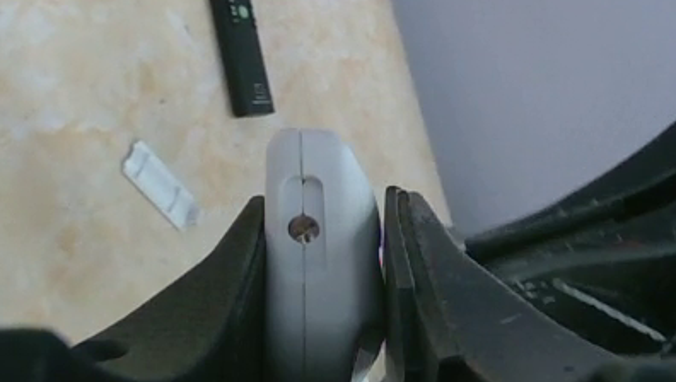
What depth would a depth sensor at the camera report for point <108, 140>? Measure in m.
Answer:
0.387
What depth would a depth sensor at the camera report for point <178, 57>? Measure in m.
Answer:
0.451
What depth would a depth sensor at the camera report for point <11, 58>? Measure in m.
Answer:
0.340
